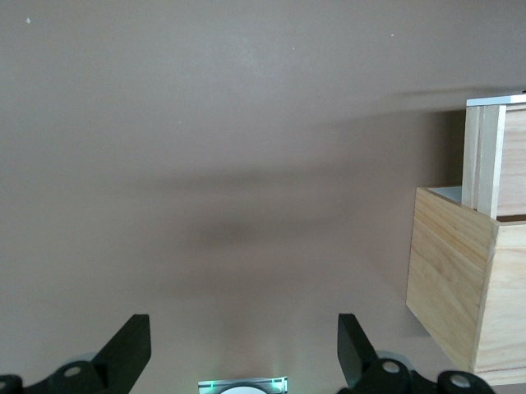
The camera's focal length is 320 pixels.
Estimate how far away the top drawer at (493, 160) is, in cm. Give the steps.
Actual span ≈ 15.8 cm
Edge pixels: (493, 98), (493, 217)
Span in pixels = 217 - 98 = 119 px
Depth = focal length · actual span / span in pixels = 320 · 15.8 / 119 = 42.5 cm
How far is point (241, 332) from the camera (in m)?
0.663
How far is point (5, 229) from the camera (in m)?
0.569
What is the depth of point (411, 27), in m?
0.508
